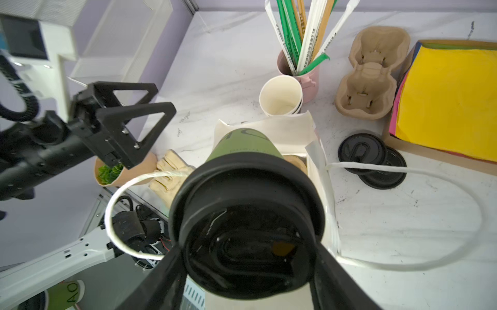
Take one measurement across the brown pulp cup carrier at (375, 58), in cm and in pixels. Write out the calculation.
Actual size ≈ 21.3 cm
Opposite edges: (359, 118), (385, 26)
Apparent size = √((385 − 359)² + (118 − 26)²) = 96 px
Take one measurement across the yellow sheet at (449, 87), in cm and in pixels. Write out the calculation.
Actual size ≈ 19.1 cm
Opposite edges: (446, 150), (451, 49)
Apparent size = √((451 − 446)² + (150 − 49)²) = 101 px
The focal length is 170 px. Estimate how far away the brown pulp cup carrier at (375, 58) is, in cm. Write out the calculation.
Depth = focal length × actual size / apparent size = 170 × 21.3 / 96 = 37.7 cm
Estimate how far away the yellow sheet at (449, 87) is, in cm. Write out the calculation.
Depth = focal length × actual size / apparent size = 170 × 19.1 / 101 = 32.1 cm
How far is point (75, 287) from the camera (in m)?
0.568
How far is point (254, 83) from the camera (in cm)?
53.9
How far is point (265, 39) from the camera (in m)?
0.563
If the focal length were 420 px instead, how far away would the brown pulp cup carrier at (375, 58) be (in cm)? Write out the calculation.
Depth = focal length × actual size / apparent size = 420 × 21.3 / 96 = 93.2 cm
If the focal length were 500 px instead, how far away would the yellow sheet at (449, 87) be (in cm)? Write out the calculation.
Depth = focal length × actual size / apparent size = 500 × 19.1 / 101 = 94.6 cm
